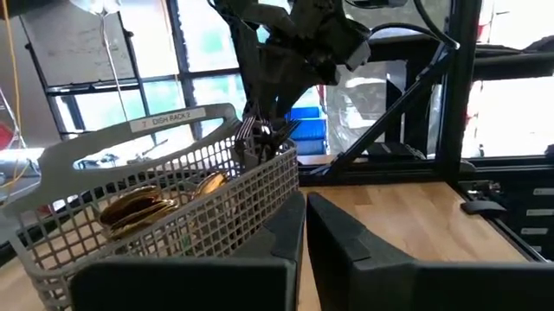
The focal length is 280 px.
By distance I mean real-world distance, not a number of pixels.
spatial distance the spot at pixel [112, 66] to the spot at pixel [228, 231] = 318.1 cm
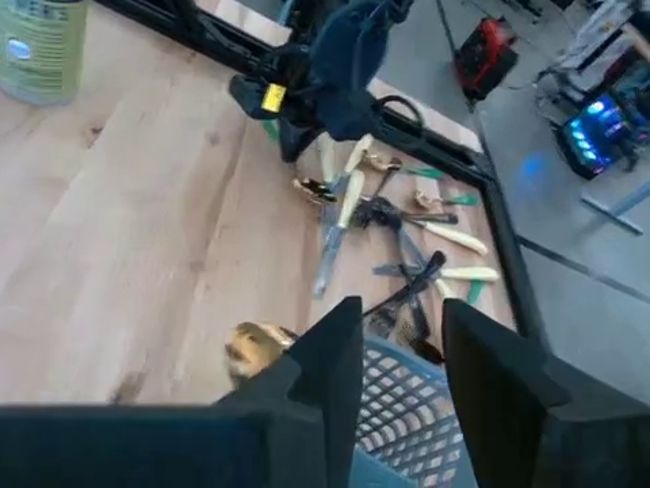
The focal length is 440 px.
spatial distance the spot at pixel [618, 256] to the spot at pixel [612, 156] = 90.6 cm
